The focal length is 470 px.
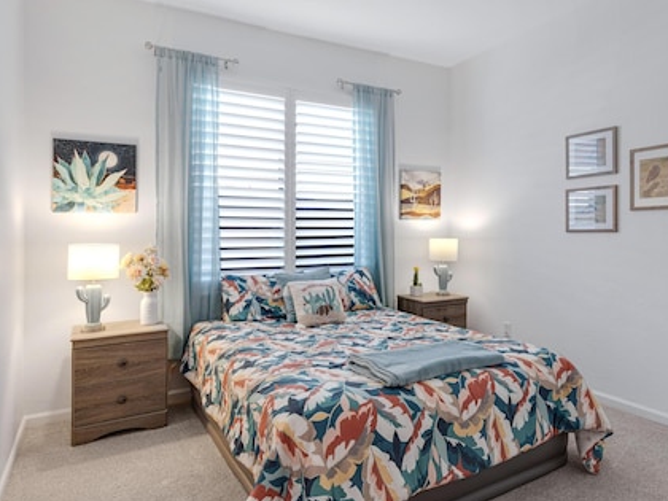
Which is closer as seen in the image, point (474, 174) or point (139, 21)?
point (139, 21)

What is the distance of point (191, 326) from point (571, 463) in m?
2.77

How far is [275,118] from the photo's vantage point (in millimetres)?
4165

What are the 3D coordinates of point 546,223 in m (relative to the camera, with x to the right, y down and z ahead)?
(1.85, -0.24, 3.94)

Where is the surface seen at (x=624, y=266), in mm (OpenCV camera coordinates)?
(2164, 118, 3326)

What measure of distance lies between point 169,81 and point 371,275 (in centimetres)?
235

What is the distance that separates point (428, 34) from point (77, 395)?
390 cm

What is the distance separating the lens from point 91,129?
3.62 meters

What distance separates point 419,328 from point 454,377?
1.03 meters

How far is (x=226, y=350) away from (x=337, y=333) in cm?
74

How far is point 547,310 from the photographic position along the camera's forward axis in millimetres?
3957

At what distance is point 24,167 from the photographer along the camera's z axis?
3447mm

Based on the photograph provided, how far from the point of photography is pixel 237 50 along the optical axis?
159 inches

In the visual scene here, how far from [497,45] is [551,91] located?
2.82 ft

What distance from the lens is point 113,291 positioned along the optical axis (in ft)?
12.1

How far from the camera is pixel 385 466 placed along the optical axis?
76.3 inches

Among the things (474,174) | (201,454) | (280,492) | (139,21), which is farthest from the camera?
(474,174)

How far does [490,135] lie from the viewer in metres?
4.53

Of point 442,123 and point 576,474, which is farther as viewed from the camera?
point 442,123

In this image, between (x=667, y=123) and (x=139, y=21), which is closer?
(x=667, y=123)

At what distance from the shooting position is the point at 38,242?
11.5 feet

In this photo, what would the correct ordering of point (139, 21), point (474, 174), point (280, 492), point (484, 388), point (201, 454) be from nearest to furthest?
point (280, 492) → point (484, 388) → point (201, 454) → point (139, 21) → point (474, 174)

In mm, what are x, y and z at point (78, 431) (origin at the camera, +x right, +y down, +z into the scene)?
(-1559, 1117, 3138)
